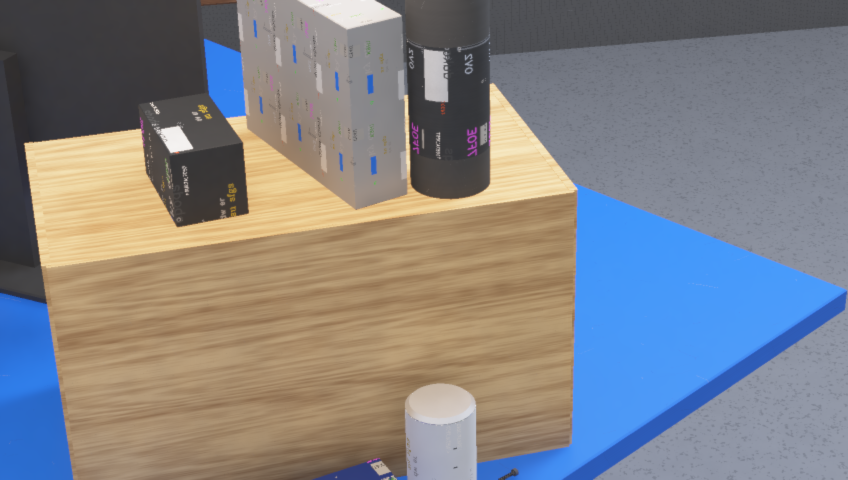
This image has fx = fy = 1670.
> Estimate the distance from the camera to pixel (51, 245).
[A] 8.4 feet [B] 4.9 feet
B
> How much distance separates the camera from the box at (194, 159)?
[A] 4.9 feet [B] 10.8 feet [C] 7.3 feet
A
> Is it the case that pixel (393, 71) lies farther from the camera than pixel (127, 22)?
[A] Yes [B] No
B
> Depth to pixel (270, 373), please.
[A] 2.8 feet [B] 9.3 feet [C] 1.6 feet [D] 5.1 feet
D
> Give the depth of pixel (205, 444) relative to the camera.
[A] 5.2 feet [B] 54.5 feet [C] 24.9 feet [D] 11.4 feet
A
